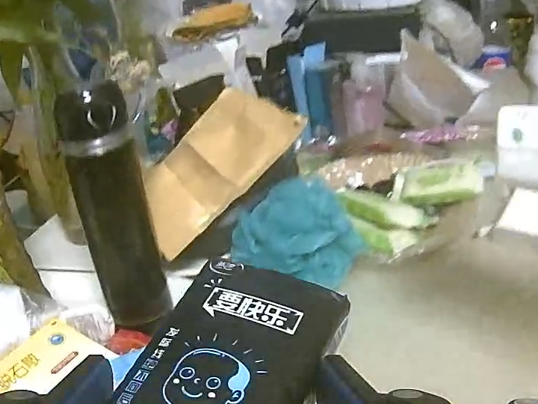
the tall black flask width across: 0.060 m.
the brown envelope near (242, 134) or the tall black flask farther away: The brown envelope.
